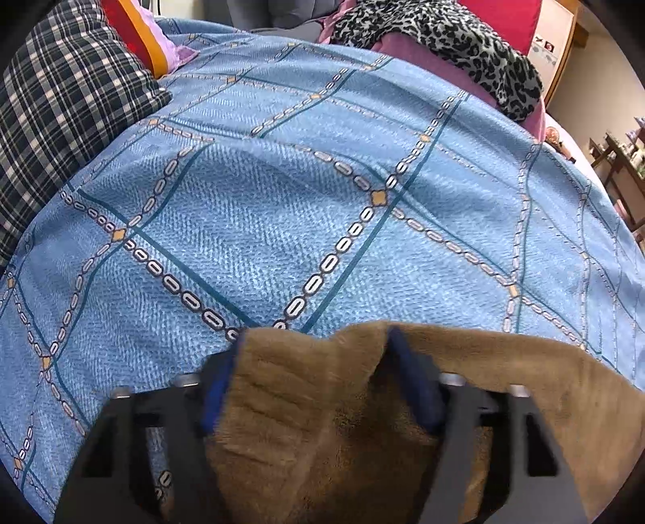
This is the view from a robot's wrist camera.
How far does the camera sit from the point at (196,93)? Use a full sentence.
Relative to the camera, the point at (196,93) sits at a depth of 25.0 cm.
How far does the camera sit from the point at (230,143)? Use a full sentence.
Relative to the camera, the point at (230,143) sits at a depth of 16.7 cm.
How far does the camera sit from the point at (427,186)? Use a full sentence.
Relative to the camera, the point at (427,186) sits at a depth of 18.8 cm.
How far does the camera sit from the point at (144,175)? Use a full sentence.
Relative to the camera, the point at (144,175) sits at a depth of 15.4 cm.
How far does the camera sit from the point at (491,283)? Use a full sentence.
Relative to the camera, the point at (491,283) sits at a depth of 15.7 cm.
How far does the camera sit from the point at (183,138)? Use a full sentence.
Relative to the camera, the point at (183,138) sits at a depth of 18.9 cm.
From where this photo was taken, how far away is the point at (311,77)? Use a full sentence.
Along the camera's viewing axis, the point at (311,77) is 26.0 cm out.
